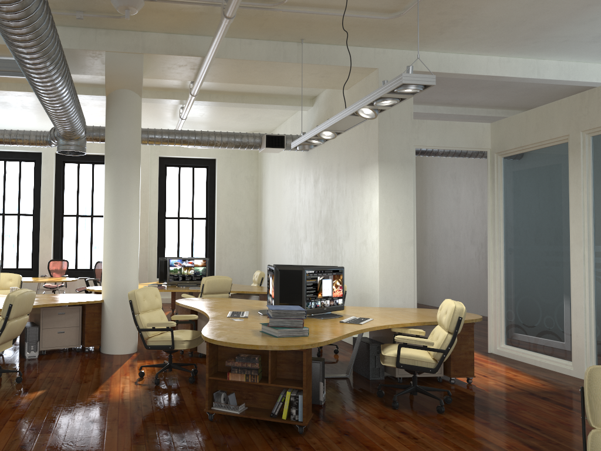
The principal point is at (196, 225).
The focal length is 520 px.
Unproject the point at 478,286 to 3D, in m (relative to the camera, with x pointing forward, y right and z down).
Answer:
(12.29, 6.66, 1.43)

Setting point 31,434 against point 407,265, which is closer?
point 31,434

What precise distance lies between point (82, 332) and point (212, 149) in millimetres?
8043

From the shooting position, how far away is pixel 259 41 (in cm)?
736

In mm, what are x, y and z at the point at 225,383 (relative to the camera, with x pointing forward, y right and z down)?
(4677, 262, 1421)

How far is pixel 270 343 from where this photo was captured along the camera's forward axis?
4105 millimetres

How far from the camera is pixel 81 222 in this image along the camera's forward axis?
20294 millimetres

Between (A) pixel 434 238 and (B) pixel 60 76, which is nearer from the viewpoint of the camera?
(B) pixel 60 76

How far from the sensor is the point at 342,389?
5.55m

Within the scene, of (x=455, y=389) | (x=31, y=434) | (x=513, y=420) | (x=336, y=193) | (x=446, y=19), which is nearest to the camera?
(x=31, y=434)

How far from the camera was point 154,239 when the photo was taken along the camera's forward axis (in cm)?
1395

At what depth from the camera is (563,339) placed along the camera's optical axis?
21.4 feet

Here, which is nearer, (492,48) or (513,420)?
(513,420)

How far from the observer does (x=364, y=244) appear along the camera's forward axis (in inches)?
311

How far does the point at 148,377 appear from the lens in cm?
596

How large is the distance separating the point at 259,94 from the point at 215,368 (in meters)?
6.61

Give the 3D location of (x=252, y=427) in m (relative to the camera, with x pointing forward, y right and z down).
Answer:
(4.34, 0.46, 1.68)

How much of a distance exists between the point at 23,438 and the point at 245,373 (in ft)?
5.97

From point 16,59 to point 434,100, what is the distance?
815cm

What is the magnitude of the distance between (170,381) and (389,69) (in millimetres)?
5404

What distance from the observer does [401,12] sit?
6.44 m

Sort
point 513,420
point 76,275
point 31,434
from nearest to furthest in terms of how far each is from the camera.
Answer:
point 31,434 → point 513,420 → point 76,275

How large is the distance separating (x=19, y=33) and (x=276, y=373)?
370 cm
